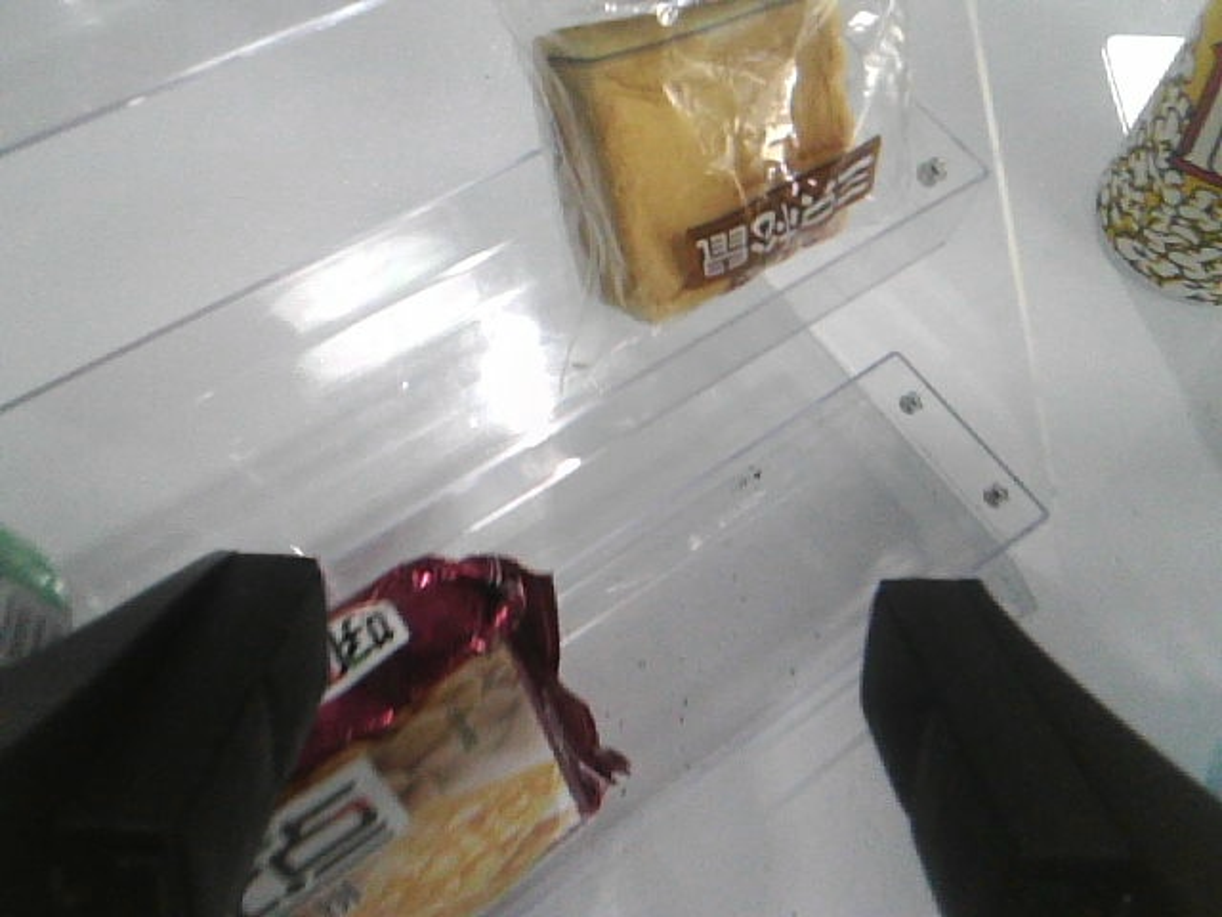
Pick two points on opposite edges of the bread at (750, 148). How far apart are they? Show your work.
Real size ~ 7.6 cm
Opposite edges: (560, 183), (853, 130)
Size in the image = sqrt((853 - 560)**2 + (183 - 130)**2) = 298 px
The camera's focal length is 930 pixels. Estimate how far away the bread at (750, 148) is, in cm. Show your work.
Depth = focal length * real size / size in the image = 930 * 7.6 / 298 = 23.7 cm
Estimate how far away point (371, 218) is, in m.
0.411
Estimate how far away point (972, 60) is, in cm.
46.8
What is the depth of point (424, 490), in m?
0.352
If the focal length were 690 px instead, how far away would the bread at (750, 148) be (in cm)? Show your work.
Depth = focal length * real size / size in the image = 690 * 7.6 / 298 = 17.6 cm
